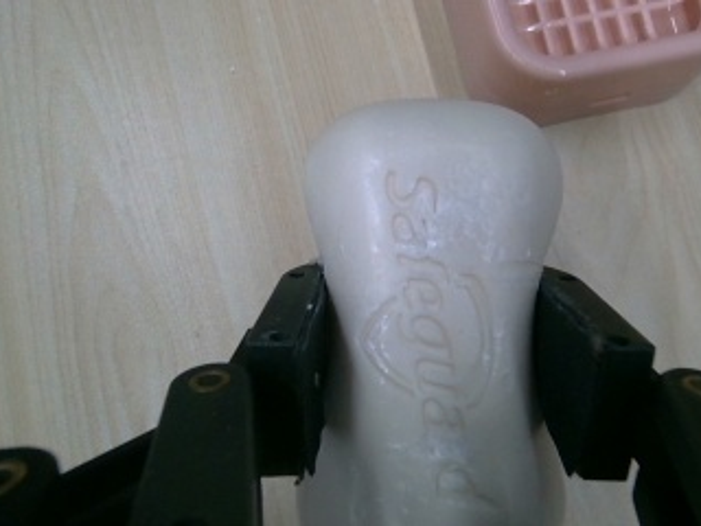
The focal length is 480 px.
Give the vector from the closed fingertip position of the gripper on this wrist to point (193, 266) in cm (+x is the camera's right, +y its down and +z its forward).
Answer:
(-6.9, -0.5, 5.5)

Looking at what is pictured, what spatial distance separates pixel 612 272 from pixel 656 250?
0.060 feet

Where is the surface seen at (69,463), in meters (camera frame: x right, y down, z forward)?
(-0.092, 0.066, 0.162)

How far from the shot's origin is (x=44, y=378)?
0.17 metres

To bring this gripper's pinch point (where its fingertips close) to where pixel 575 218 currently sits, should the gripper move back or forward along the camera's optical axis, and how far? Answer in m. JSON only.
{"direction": "forward", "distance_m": 0.053}

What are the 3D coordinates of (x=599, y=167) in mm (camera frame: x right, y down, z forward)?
(90, -34, 166)

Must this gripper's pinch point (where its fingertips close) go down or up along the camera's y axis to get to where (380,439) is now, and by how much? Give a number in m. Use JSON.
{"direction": "down", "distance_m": 0.019}

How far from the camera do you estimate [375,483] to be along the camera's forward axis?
69 millimetres

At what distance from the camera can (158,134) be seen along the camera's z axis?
172mm

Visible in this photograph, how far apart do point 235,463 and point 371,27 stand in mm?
163

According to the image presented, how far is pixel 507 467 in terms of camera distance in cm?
6.8

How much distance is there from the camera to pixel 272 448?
7.2cm

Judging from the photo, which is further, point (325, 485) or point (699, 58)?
point (699, 58)

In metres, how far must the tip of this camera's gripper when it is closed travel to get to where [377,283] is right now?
0.04

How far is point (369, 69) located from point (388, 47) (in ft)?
0.04

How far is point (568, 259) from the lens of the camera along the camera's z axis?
0.16 meters

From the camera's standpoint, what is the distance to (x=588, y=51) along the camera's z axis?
0.14 meters

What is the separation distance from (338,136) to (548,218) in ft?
0.12

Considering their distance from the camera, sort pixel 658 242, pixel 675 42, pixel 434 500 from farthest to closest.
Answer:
pixel 658 242 > pixel 675 42 > pixel 434 500

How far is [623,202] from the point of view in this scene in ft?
0.54

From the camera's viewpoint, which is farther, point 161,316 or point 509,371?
point 161,316

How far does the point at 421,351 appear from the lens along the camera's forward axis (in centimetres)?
7.0

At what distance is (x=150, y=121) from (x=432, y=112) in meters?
0.13

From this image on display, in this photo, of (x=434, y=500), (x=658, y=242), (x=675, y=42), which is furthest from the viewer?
(x=658, y=242)

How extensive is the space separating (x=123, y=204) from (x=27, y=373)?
0.212 feet

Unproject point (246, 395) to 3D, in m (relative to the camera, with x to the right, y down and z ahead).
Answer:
(-0.014, 0.018, 0.064)

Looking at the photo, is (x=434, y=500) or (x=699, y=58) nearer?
(x=434, y=500)
